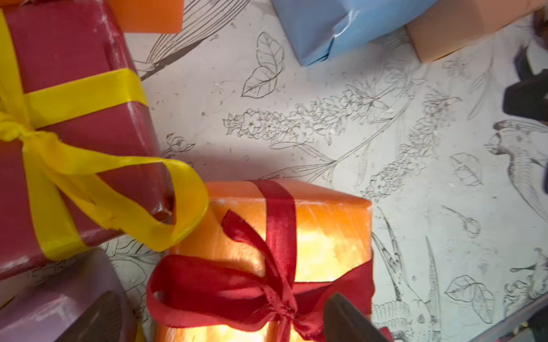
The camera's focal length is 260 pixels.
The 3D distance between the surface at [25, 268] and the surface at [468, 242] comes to 0.398 m.
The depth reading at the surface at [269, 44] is 0.255 m.
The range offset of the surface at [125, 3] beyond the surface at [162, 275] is 0.033 m.
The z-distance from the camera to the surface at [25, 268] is 0.116 m.
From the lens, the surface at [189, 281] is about 0.135 m away.
